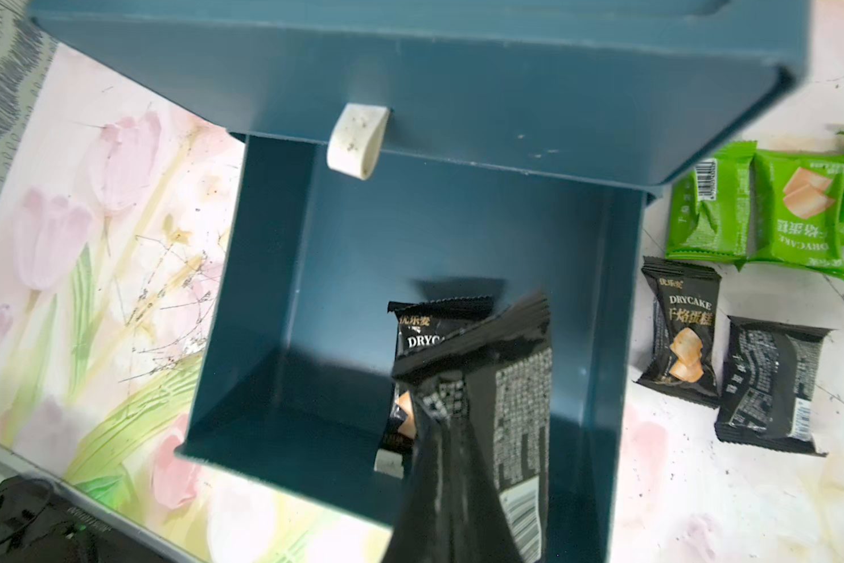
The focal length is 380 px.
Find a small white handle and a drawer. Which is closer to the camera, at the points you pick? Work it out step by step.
Small white handle: pixel (357, 135), depth: about 11.4 cm
Drawer: pixel (342, 244), depth: about 23.2 cm
Depths: 11.4 < 23.2
Closer: small white handle
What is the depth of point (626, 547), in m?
0.24
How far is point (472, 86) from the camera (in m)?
0.09
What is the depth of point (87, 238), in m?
0.38
